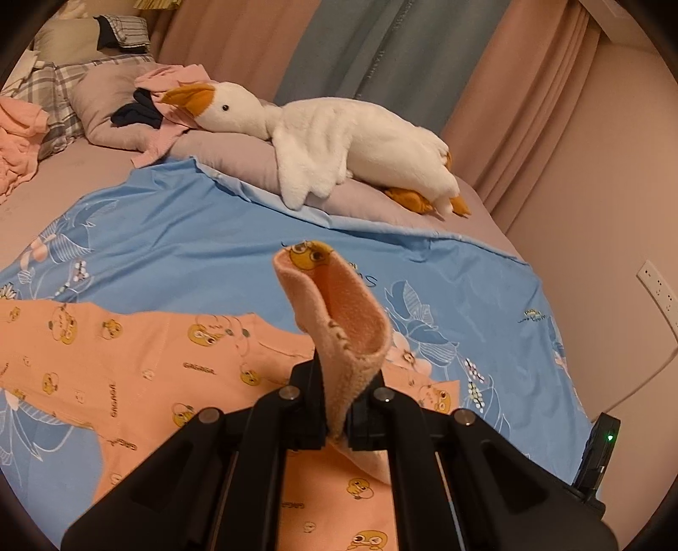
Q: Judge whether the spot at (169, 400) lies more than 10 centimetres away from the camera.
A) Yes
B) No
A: A)
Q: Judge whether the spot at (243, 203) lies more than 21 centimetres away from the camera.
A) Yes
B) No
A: A)
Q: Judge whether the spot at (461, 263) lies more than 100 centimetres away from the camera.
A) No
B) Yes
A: A)
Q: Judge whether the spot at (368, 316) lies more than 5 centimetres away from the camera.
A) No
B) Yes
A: B)
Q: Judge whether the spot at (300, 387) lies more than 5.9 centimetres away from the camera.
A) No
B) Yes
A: B)
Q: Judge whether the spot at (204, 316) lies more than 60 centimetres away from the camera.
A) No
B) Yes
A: A)
